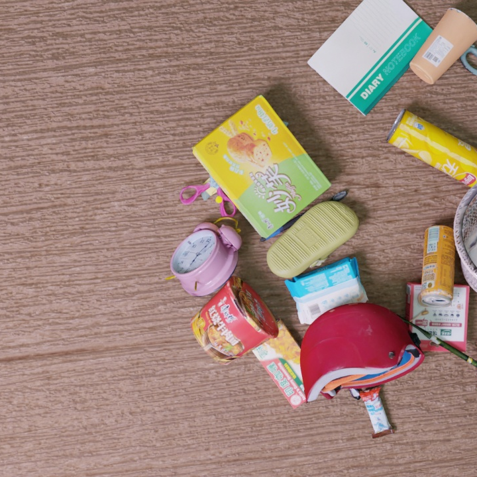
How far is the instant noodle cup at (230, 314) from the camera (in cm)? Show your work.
Edge pixels: (199, 343), (261, 298)
True size: about 13.9 cm
Size in pixels = sqrt((261 - 199)^2 + (343 - 298)^2) = 77 px
Focal length: about 610 px
Depth = focal length * true size / size in pixels = 610 * 13.9 / 77 = 110.1 cm
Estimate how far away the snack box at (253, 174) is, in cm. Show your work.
Edge pixels: (222, 122), (295, 216)
True size: about 21.4 cm
Size in pixels = sqrt((295 - 222)^2 + (216 - 122)^2) = 119 px
Depth = focal length * true size / size in pixels = 610 * 21.4 / 119 = 109.7 cm
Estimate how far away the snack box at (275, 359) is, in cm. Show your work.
Edge pixels: (263, 342), (306, 401)
True size: about 13.7 cm
Size in pixels = sqrt((306 - 263)^2 + (401 - 342)^2) = 73 px
Depth = focal length * true size / size in pixels = 610 * 13.7 / 73 = 114.5 cm
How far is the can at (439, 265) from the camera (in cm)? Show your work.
Edge pixels: (442, 225), (435, 305)
True size: about 14.9 cm
Size in pixels = sqrt((442 - 435)^2 + (305 - 225)^2) = 80 px
Depth = focal length * true size / size in pixels = 610 * 14.9 / 80 = 113.6 cm
